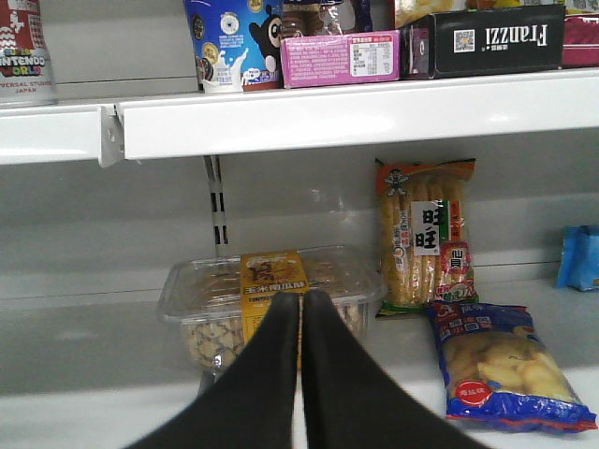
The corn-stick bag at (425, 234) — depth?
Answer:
From the viewpoint of this photo, the corn-stick bag at (425, 234) is 60.0 cm away.
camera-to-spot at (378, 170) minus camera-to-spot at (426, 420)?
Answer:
The additional distance from the camera to the spot at (378, 170), beyond the spot at (426, 420), is 55.5 cm.
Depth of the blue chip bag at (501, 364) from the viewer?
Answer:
The camera depth at the blue chip bag at (501, 364) is 43.8 cm.
